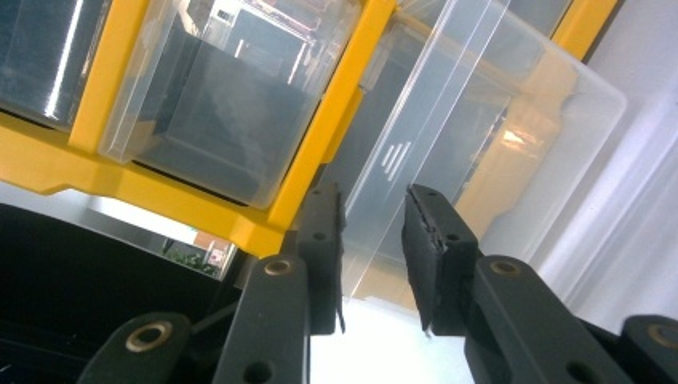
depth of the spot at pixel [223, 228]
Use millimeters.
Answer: roughly 173 mm
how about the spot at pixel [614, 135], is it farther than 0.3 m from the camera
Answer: nope
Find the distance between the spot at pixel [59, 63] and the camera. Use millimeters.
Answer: roughly 155 mm
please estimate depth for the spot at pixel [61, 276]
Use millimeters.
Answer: roughly 1029 mm
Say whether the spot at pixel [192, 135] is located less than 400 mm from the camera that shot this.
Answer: yep
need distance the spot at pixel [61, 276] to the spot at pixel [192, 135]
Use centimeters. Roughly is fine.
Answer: roughly 118 cm
